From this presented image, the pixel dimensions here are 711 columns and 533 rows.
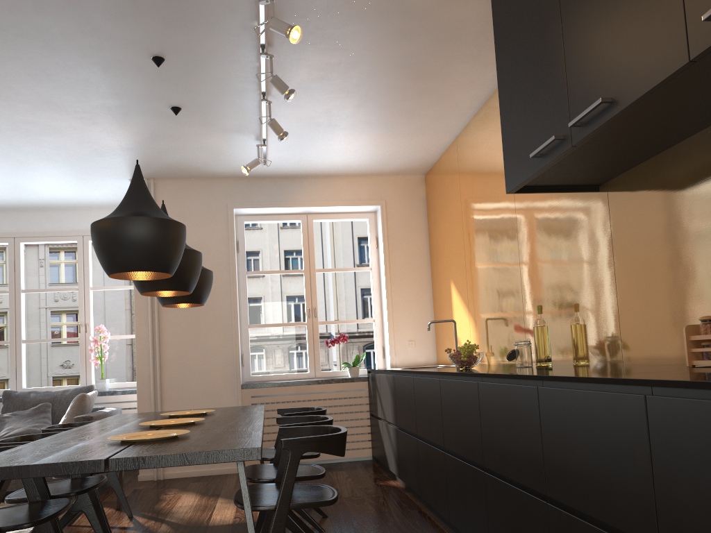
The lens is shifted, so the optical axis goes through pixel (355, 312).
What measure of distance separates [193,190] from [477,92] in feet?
9.45

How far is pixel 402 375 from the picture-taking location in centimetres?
446

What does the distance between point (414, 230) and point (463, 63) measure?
94.2 inches

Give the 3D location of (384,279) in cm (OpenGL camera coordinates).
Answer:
(28, 33, -605)

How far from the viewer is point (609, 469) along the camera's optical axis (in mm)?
1730

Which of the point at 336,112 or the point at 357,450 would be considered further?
the point at 357,450

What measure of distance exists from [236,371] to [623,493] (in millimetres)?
4476

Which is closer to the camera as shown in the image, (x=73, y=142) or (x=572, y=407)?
(x=572, y=407)

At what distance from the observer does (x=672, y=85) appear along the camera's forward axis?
187 centimetres

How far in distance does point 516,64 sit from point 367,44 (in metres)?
1.10

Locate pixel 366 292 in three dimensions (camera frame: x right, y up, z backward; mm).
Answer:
(954, 1785, -54431)

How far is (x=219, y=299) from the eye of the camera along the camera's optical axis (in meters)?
5.79

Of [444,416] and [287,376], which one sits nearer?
[444,416]

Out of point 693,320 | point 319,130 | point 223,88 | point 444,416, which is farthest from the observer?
point 319,130

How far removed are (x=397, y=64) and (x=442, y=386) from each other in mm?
2008

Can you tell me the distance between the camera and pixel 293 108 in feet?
14.4

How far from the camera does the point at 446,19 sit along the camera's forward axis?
3.33 m

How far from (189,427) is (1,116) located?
2706 millimetres

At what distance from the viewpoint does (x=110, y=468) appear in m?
2.18

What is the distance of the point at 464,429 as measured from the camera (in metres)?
3.02

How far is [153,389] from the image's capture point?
560 cm

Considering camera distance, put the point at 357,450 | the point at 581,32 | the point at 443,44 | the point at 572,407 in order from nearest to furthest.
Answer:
the point at 572,407 → the point at 581,32 → the point at 443,44 → the point at 357,450

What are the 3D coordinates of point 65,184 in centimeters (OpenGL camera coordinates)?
(-274, 121, -580)
